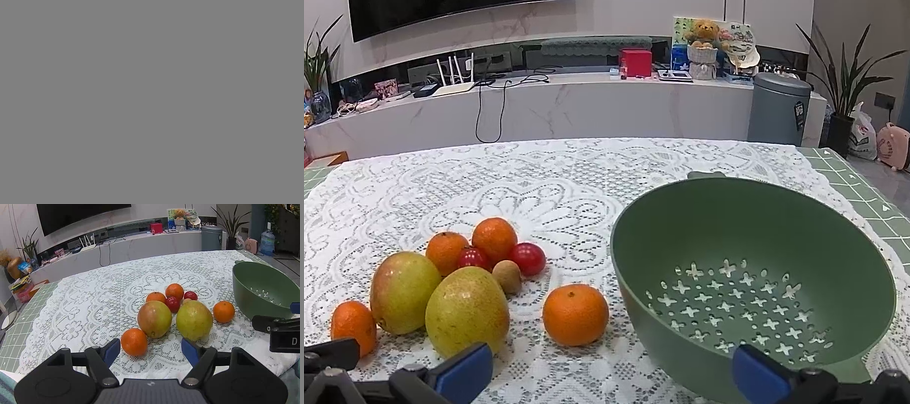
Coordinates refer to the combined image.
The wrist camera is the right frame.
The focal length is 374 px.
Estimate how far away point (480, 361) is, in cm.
11.6
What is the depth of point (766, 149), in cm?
58.3
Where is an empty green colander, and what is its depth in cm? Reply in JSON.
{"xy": [754, 292], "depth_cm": 31.4}
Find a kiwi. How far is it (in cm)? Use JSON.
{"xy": [508, 275], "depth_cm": 30.6}
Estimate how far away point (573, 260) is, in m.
0.35
